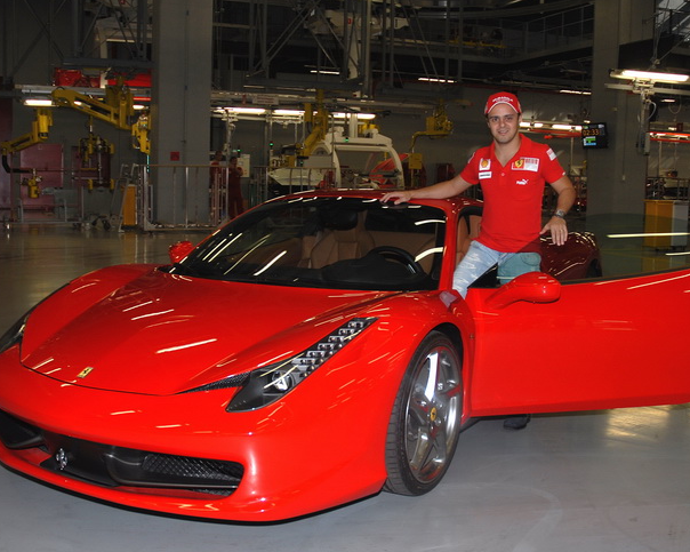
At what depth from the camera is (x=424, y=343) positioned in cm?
312

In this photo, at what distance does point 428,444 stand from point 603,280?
118 centimetres

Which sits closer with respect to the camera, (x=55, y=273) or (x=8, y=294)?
(x=8, y=294)

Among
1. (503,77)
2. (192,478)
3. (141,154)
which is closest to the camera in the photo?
(192,478)

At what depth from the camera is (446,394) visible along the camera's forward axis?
11.0ft

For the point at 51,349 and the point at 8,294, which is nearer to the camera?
the point at 51,349

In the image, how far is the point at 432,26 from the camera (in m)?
29.4

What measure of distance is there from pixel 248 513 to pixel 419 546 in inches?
25.7

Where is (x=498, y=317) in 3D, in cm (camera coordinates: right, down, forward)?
(68, 18, 358)

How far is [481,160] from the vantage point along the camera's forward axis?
4195 mm

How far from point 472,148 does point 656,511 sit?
109ft

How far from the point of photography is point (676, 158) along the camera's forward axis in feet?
116

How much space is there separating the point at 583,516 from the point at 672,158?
35256 mm

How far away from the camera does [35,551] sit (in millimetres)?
2731

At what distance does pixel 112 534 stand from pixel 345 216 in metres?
1.97

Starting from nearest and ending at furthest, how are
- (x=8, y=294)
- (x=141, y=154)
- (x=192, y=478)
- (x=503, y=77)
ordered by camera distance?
(x=192, y=478), (x=8, y=294), (x=141, y=154), (x=503, y=77)

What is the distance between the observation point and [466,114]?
35.2 m

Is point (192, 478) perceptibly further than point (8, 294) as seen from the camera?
No

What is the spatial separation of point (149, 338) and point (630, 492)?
2060 millimetres

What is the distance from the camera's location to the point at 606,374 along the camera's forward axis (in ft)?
11.9

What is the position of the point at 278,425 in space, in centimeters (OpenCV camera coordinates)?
(-21, 48, 259)

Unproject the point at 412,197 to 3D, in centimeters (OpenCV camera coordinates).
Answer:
(35, -40, 411)

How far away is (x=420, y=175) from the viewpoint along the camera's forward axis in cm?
2914
